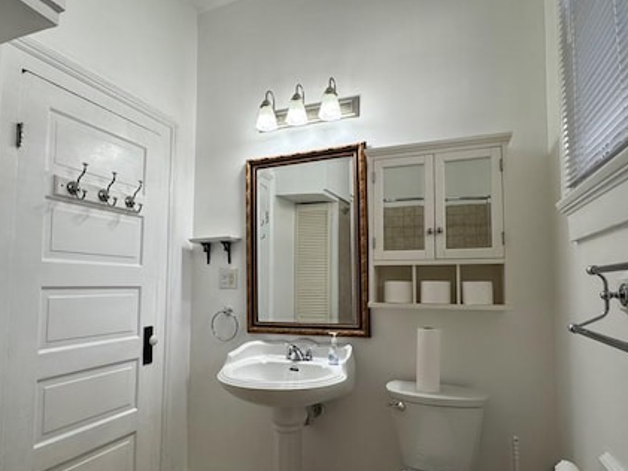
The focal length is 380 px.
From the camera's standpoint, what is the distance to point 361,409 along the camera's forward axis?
5.96 ft

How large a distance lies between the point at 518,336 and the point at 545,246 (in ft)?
1.32

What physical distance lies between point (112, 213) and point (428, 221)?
147 cm

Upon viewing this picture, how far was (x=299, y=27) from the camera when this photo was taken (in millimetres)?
2236

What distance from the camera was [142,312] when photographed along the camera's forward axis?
6.22ft

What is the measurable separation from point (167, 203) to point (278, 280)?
0.76 meters

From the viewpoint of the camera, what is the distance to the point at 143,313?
1903mm

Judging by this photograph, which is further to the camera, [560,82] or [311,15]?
[311,15]

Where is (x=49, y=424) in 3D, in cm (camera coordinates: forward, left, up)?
(144, 107, -77)

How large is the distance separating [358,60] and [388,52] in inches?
6.2

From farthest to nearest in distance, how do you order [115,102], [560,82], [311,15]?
[311,15], [115,102], [560,82]

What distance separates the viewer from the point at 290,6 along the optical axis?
227 centimetres

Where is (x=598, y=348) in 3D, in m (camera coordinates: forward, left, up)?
(1.11, -0.84, -0.34)

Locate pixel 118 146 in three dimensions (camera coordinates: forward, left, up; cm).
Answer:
(184, 95, 42)

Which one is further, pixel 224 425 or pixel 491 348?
pixel 224 425

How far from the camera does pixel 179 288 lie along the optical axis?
7.07ft

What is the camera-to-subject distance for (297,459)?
5.48ft

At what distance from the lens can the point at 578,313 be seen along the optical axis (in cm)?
130

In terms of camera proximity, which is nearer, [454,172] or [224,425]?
[454,172]

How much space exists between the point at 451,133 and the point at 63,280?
6.07 ft

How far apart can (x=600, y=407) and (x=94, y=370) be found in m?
1.91

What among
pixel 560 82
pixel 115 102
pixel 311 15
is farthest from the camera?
pixel 311 15

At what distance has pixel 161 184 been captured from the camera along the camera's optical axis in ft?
6.81
